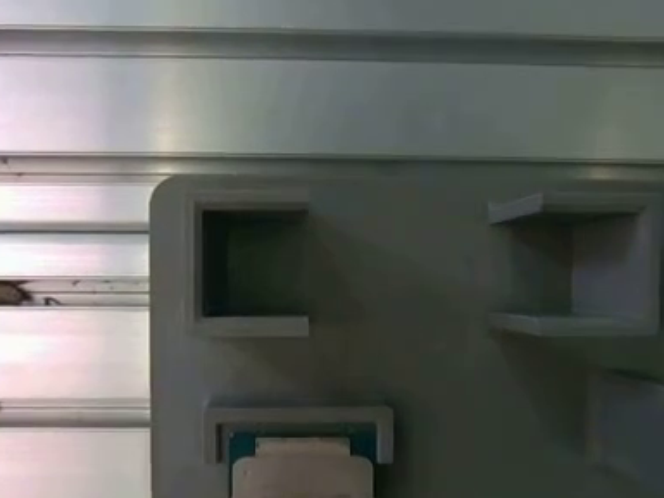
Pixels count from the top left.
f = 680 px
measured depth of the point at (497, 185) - 22 centimetres.
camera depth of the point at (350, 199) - 22 centimetres.
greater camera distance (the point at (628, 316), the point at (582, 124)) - The point at (582, 124).
